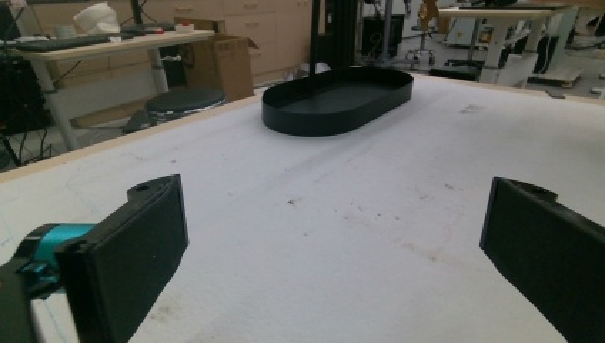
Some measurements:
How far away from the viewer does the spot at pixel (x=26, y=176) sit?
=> 32.0 cm
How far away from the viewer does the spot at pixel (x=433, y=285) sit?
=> 19.1 cm
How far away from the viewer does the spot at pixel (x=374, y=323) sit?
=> 16.9 cm
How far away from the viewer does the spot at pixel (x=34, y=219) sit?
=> 25.7 cm
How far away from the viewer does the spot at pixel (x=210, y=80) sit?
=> 235.7 cm
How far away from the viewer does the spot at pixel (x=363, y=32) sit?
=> 361.2 cm
